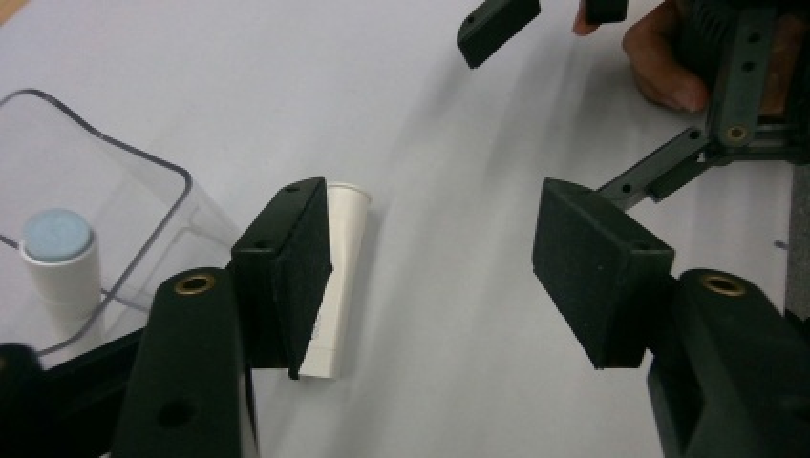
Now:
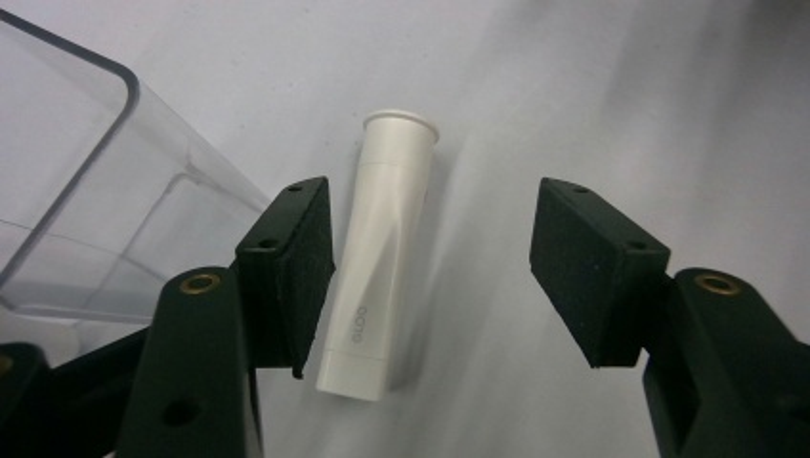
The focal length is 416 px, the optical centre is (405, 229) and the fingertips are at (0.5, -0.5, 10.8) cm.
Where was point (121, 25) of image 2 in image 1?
[137, 121]
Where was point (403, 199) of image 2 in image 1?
[346, 243]
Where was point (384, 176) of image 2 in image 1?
[334, 226]
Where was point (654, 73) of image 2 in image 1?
[518, 154]
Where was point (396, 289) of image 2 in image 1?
[343, 302]
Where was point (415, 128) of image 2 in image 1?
[354, 195]
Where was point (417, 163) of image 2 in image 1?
[356, 218]
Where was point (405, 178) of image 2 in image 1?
[348, 228]
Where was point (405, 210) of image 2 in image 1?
[348, 251]
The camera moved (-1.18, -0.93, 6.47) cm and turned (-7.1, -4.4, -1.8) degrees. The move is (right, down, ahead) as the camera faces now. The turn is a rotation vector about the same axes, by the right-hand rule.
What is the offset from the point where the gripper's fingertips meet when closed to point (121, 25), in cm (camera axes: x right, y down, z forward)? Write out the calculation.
Match in image 1: (137, 121)
Lens distortion: small
Without the rotation = (137, 121) rotated by (7.1, 4.4, 1.8) degrees = (175, 62)
Disparity in x = 175 − 121 = 54 px
Pixels from centre = 175 − 405 = -230 px
Depth = (focal length × move right − pixels from centre × move ahead) ÷ disparity = (416 × (-1.18) − (-230) × 6.47) ÷ 54 = (-490.88 − (-1488.1)) ÷ 54 = 997.22 ÷ 54 = 18.5 cm
Right of the camera ≈ -12.8 cm
Down from the camera ≈ -9.2 cm
Offset = (right, down, depth) − fingertips = (-12.8, -9.2, 18.5) − (0.5, -0.5, 10.8) = (-13.3, -8.7, 7.7) cm
Between the fingers? no
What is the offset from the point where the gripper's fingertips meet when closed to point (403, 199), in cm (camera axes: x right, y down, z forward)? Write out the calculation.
Match in image 1: (346, 243)
Lens distortion: small
Without the rotation = (346, 243) rotated by (7.1, 4.4, 1.8) degrees = (379, 190)
Disparity in x = 379 − 403 = -24 px
Pixels from centre = 379 − 405 = -26 px
Depth = (focal length × move right − pixels from centre × move ahead) ÷ disparity = (416 × (-1.18) − (-26) × 6.47) ÷ (-24) = (-490.88 − (-168.22)) ÷ (-24) = -322.66 ÷ (-24) = 13.4 cm
Right of the camera = (x − centre x) × depth ÷ focal length = (403 − 405) × 13.4 ÷ 416 = -0.1 cm
Down from the camera = (y − centre y) × depth ÷ focal length = (199 − 229) × 13.4 ÷ 416 = -1.0 cm
Offset = (right, down, depth) − fingertips = (-0.1, -1.0, 13.4) − (0.5, -0.5, 10.8) = (-0.6, -0.5, 2.6) cm
Between the fingers? no
